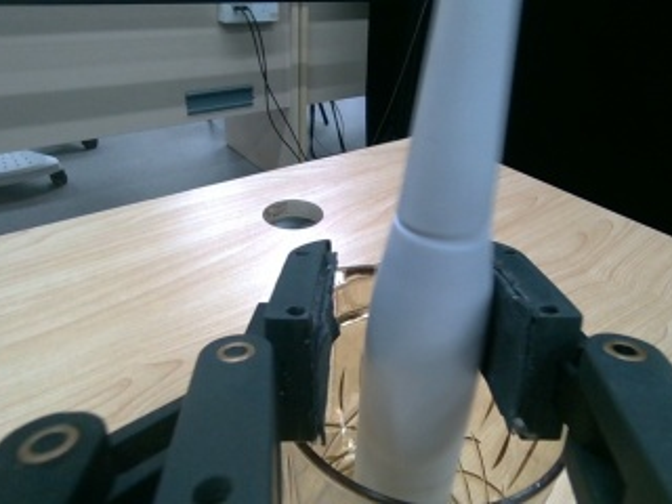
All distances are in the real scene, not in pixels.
**Please determine how far apart the point at 51,116 and the point at 265,80 are.**
It comes to 58.2 cm.

**Please determine how far apart the point at 458,217 and the point at 250,414 are.**
It comes to 4.7 cm.

**Please determine how far apart the point at 322,45 and the point at 343,91 are.**
It comes to 18.3 cm.

**What distance is the point at 542,208 from the camera at?**
I'd estimate 40.6 cm.

